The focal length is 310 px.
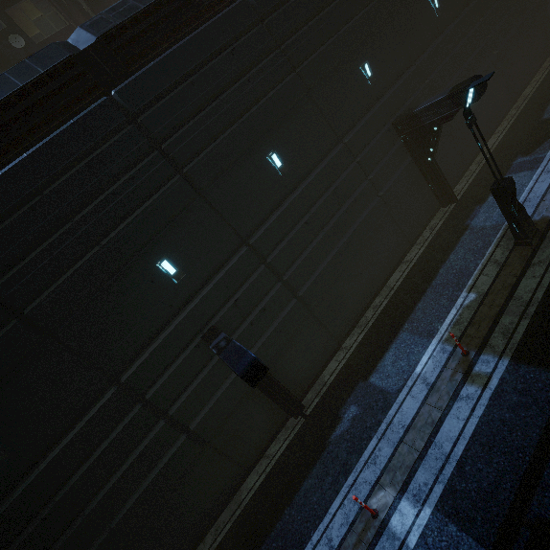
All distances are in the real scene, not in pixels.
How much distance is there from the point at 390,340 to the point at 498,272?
425 centimetres

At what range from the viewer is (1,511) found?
8116 mm

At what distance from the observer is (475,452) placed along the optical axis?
7.20m

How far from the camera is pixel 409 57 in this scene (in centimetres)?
1415

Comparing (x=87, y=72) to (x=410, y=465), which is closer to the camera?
(x=410, y=465)

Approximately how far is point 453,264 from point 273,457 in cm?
992

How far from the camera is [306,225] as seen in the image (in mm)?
11823

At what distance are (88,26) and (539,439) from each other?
16030 mm

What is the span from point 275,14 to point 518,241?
1161 cm

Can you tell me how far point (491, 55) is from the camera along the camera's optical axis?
653 inches

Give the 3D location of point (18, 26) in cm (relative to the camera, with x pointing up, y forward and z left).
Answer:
(1257, 1536, 1294)

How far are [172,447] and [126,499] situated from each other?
1833 mm

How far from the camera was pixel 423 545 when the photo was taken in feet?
21.8

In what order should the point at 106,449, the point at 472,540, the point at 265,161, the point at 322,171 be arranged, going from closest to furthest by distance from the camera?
the point at 472,540 → the point at 106,449 → the point at 265,161 → the point at 322,171

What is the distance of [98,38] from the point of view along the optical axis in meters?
9.01

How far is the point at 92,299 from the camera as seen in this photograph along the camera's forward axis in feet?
29.4

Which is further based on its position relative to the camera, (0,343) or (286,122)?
(286,122)

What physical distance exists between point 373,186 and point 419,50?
285 inches

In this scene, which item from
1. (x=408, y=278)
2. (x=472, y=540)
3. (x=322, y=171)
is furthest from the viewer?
(x=408, y=278)

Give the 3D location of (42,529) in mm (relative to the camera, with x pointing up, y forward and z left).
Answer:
(-6996, 8523, 6396)

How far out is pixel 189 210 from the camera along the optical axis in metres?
10.1

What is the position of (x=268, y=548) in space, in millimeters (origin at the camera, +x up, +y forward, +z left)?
(-7830, 8873, 174)
